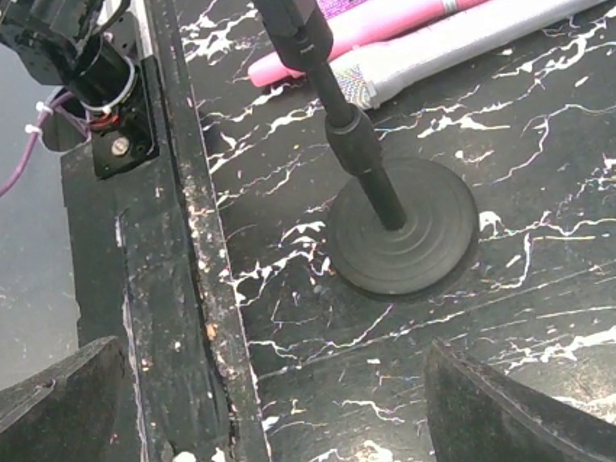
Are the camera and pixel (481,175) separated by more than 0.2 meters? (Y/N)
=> Y
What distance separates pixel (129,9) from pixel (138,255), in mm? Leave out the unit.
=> 307
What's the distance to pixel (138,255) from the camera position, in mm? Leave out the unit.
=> 499
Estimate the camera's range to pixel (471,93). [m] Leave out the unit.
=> 0.44
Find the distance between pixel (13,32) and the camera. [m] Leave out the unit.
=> 0.46
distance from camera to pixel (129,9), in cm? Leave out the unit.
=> 64
